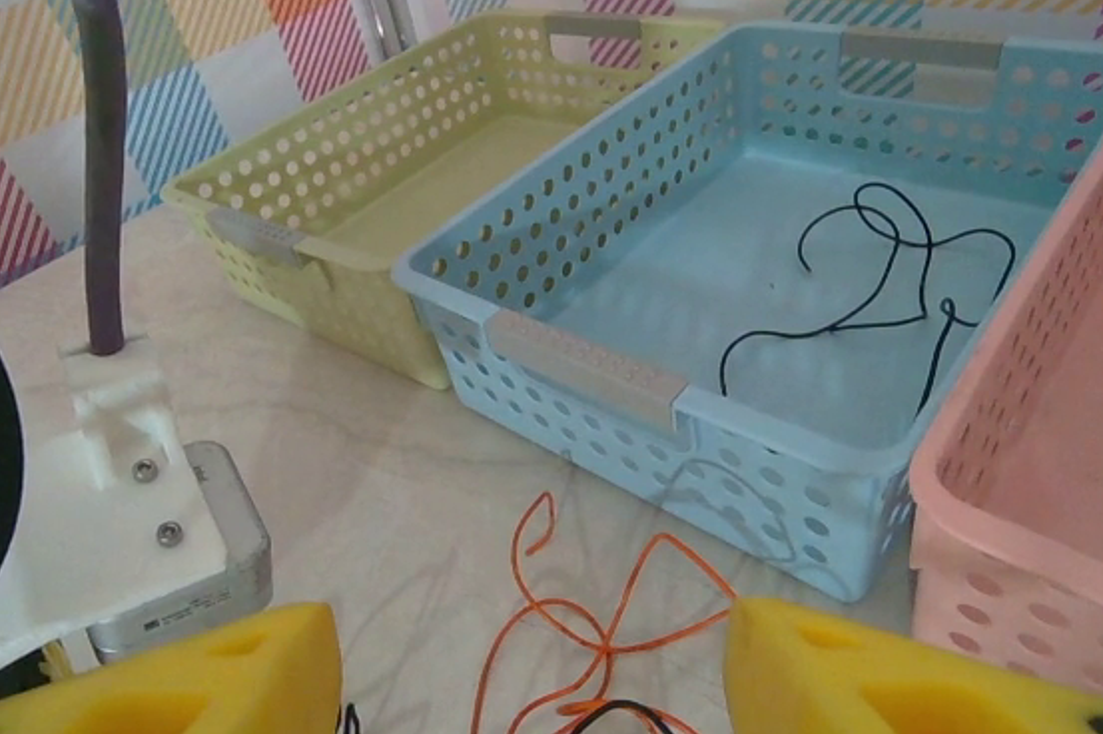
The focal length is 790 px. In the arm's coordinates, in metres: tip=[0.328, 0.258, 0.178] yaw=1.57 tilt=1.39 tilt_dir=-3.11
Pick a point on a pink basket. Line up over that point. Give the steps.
Pink basket: pixel (1038, 463)
Spot straight below the gripper: below the picture
Gap right in the picture ≈ 0.163 m
Gap up in the picture ≈ 0.147 m
Picture right, in the arm's axes = (cos(yaw), sin(yaw)) = (cos(1.57), sin(1.57)) = (0.001, 1.000)
Picture up, in the arm's axes = (-sin(yaw), cos(yaw)) = (-1.000, 0.001)
Move = gap right × picture right + gap up × picture up = 0.163 × (0.001, 1.000) + 0.147 × (-1.000, 0.001) = (-0.147, 0.163) m
Target = tip + move = (0.328, 0.258) + (-0.147, 0.163) = (0.181, 0.421) m
Distance to move = √((-0.147)² + 0.163²) = 0.219 m
Lined up before the move (within 0.02 m)? 0.219 ≥ 0.02, so no
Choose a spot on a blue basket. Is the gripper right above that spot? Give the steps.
Blue basket: pixel (587, 294)
Spot straight below the gripper: below the picture
Gap right in the picture ≈ 0.009 m
Gap up in the picture ≈ 0.296 m
Picture right, in the arm's axes = (cos(yaw), sin(yaw)) = (cos(1.57), sin(1.57)) = (0.001, 1.000)
Picture up, in the arm's axes = (-sin(yaw), cos(yaw)) = (-1.000, 0.001)
Move = gap right × picture right + gap up × picture up = 0.009 × (0.001, 1.000) + 0.296 × (-1.000, 0.001) = (-0.296, 0.009) m
Target = tip + move = (0.328, 0.258) + (-0.296, 0.009) = (0.032, 0.267) m
Distance to move = √((-0.296)² + 0.009²) = 0.296 m
Lined up (within 0.02 m)? 0.296 ≥ 0.02, so no
